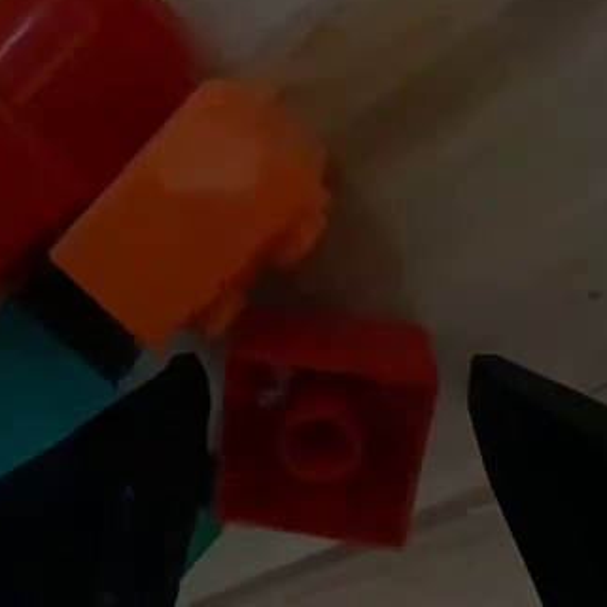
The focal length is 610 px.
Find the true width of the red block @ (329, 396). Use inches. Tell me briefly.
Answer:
Something like 1.3 inches.
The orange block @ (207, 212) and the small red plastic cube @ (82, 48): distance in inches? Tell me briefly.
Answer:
Looks like 1.0 inches.
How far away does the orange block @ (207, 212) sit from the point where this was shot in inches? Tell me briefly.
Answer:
About 3.0 inches.
